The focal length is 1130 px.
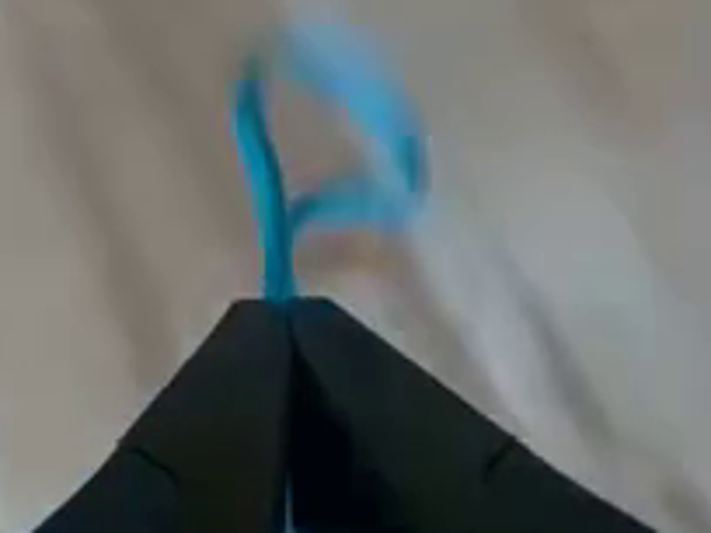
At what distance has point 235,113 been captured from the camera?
0.682ft

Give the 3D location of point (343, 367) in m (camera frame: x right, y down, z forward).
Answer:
(-0.001, 0.008, 0.090)

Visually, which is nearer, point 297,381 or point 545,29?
point 297,381

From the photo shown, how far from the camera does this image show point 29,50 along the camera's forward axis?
0.727 feet

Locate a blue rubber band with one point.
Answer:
(318, 158)

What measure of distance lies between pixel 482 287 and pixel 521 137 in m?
0.026

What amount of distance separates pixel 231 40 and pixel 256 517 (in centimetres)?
15.8

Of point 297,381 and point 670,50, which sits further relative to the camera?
point 670,50

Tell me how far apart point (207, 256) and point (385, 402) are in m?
0.122

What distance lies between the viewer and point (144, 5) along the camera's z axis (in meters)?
0.218

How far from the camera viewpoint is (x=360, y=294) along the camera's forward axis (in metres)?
0.195

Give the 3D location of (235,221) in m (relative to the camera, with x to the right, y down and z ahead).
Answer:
(-0.022, -0.008, 0.203)

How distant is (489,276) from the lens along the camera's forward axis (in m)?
0.191

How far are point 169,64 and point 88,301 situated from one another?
4.8 cm

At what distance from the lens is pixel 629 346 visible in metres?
0.184

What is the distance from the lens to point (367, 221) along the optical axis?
0.647 ft

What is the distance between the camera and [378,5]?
0.206 m
